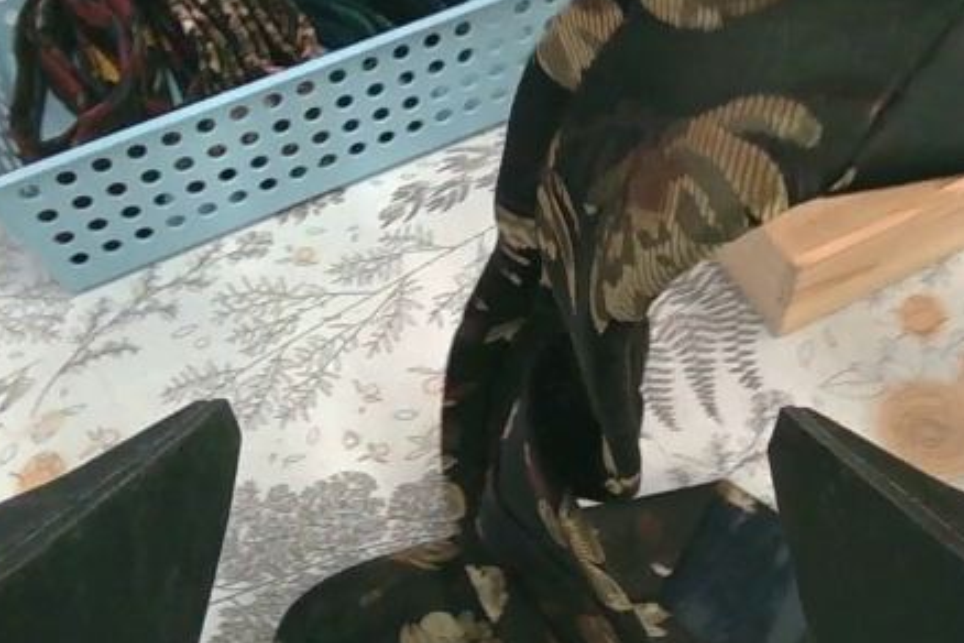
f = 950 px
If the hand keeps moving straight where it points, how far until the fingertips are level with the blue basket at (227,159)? That'd be 23.3 centimeters.
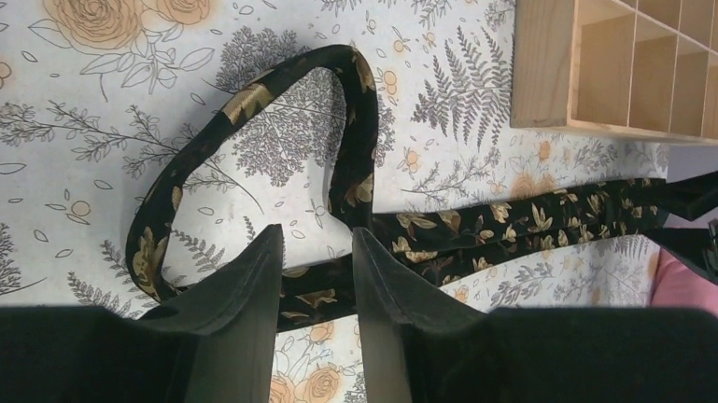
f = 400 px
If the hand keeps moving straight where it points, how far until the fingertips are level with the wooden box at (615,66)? That'd be 25.1 centimeters.
